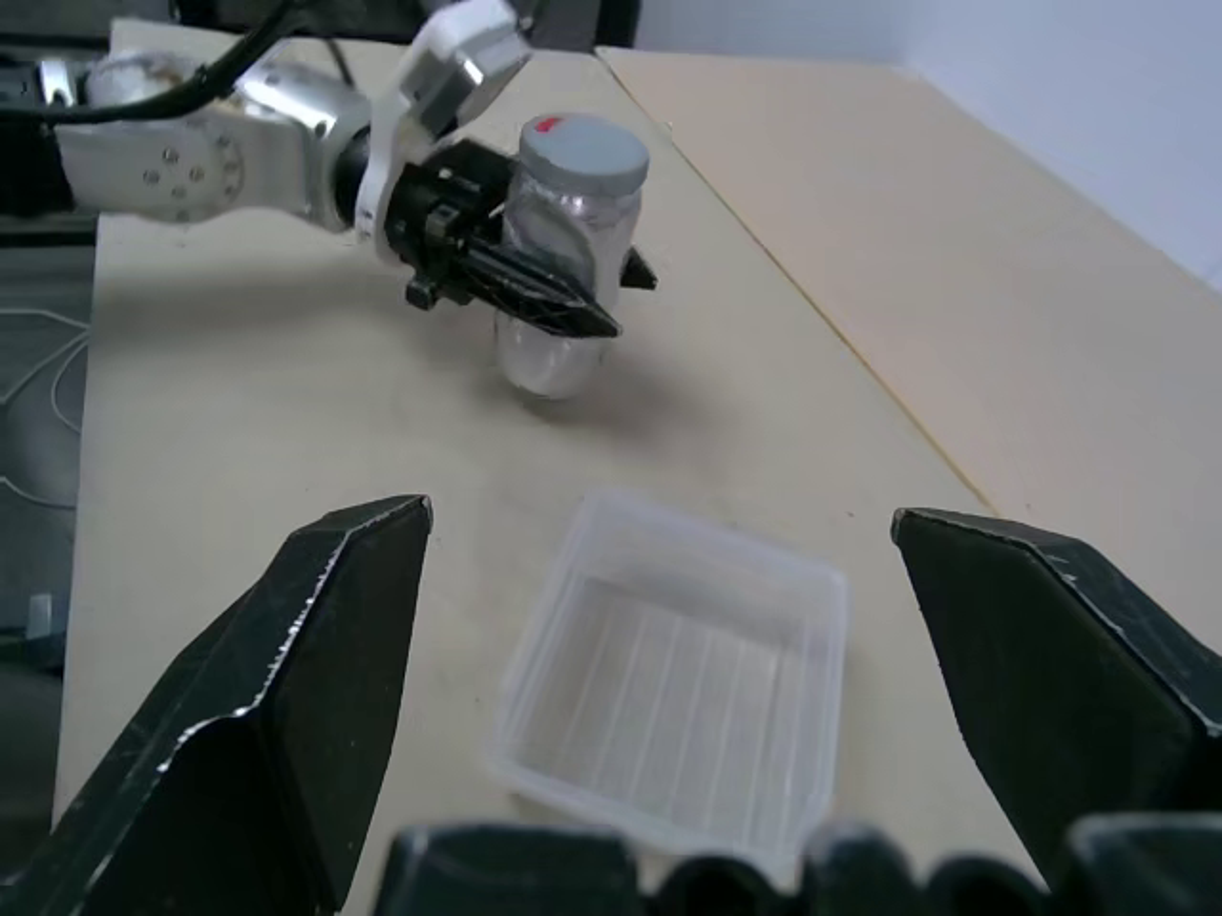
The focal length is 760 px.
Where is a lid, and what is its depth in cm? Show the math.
Position in the image: (579, 153)
Opposite edges: (519, 149), (647, 159)
Size in pixels = sqrt((647 - 519)^2 + (159 - 149)^2) = 128 px
Real size ≈ 5.1 cm
Depth = focal length * real size / size in pixels = 760 * 5.1 / 128 = 30.3 cm
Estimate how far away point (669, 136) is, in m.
0.633
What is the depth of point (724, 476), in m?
0.368
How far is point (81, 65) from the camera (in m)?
0.298
